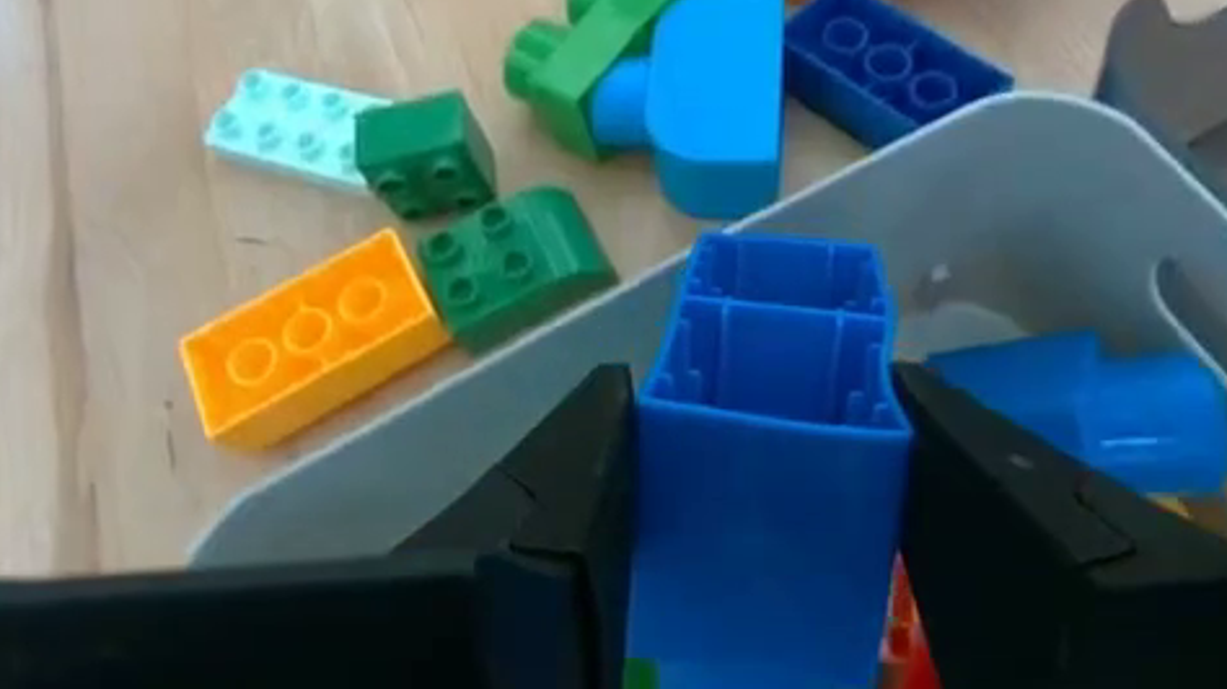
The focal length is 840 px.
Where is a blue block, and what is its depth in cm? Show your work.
Position in the image: (878, 73)
Opposite edges: (851, 136), (918, 22)
Span in the image = sqrt((918 - 851)**2 + (136 - 22)**2) = 132 px
Actual span ~ 3.8 cm
Distance = focal length * actual span / span in the image = 840 * 3.8 / 132 = 24.2 cm
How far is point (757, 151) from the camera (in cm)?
22.1
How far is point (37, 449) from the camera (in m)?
0.238
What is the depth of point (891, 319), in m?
0.113
